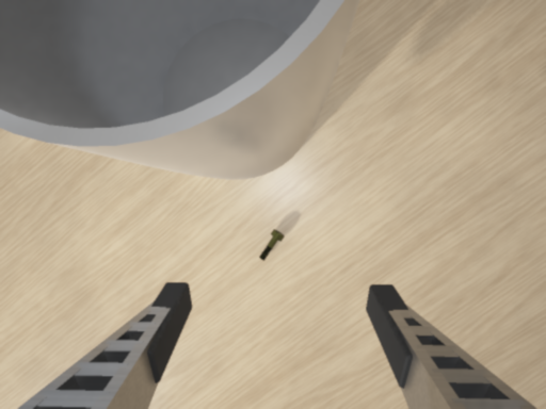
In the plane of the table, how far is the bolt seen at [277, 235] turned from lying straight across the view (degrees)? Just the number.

56

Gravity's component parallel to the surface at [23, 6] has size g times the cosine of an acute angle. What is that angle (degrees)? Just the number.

0

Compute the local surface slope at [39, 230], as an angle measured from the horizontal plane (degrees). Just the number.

0

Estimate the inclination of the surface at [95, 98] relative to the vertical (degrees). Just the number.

1

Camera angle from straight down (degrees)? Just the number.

5

